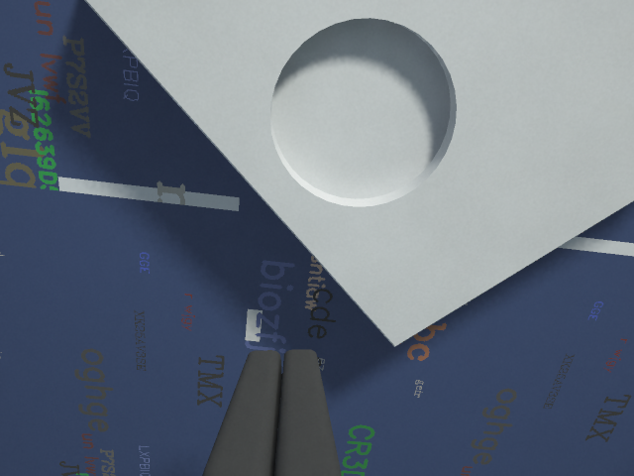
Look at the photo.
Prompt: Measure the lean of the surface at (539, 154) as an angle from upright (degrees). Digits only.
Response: 90

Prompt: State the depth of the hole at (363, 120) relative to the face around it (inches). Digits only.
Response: 0.2

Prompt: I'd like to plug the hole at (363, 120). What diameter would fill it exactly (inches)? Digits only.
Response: 1.7

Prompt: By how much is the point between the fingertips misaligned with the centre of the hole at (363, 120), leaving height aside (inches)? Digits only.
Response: 2.1

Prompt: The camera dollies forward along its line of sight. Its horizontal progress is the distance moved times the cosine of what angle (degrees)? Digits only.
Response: 65

